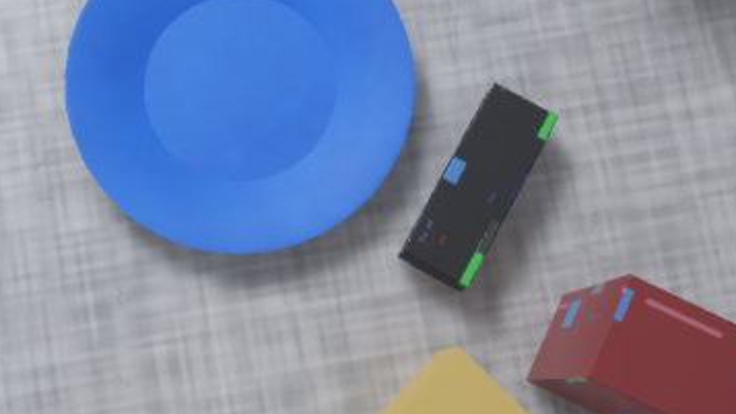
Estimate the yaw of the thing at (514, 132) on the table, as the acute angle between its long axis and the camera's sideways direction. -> 61°
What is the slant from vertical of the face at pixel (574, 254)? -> 90°
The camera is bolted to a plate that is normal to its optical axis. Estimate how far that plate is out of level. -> 10°
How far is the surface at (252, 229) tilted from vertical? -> 67°
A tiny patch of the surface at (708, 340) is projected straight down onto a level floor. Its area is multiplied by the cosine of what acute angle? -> 0°
